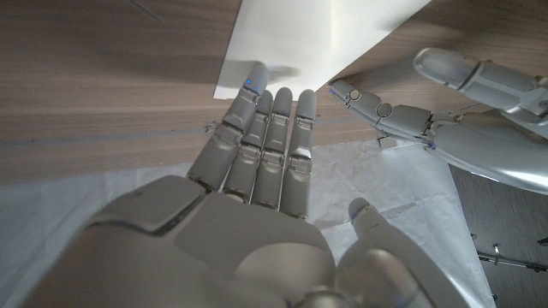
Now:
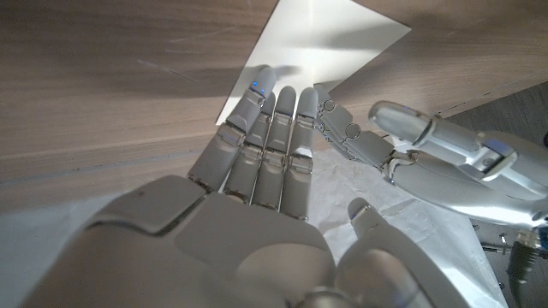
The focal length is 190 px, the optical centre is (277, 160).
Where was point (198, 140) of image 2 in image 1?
[180, 118]
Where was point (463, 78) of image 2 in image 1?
hidden
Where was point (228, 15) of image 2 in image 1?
out of view
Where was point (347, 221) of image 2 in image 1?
[343, 220]
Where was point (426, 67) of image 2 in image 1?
[455, 46]
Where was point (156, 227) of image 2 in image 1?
on the gripper
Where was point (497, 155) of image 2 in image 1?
out of view
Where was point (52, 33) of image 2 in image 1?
out of view
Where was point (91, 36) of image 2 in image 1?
out of view
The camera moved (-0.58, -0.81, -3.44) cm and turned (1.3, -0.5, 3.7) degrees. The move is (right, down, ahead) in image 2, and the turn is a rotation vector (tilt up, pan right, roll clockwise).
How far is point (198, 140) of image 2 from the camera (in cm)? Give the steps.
Same point in image 1: (180, 118)
Lens distortion: small
Corrected for the turn = (180, 118) rotated by (-1.3, 0.5, -3.7) degrees = (180, 129)
Parallax in x = 180 - 198 = -18 px
Pixels from centre = 180 - 277 = -97 px
Depth = (focal length × move right - pixels from centre × move ahead) / parallax = (190 × (-0.58) - (-97) × (-3.44)) / (-18) = (-110.2 - 333.68) / (-18) = -443.88 / (-18) = 24.7 cm
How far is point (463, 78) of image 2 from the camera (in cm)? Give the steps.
Same point in image 1: hidden, so can't triangulate
Depth by eye ≈ 28.6 cm
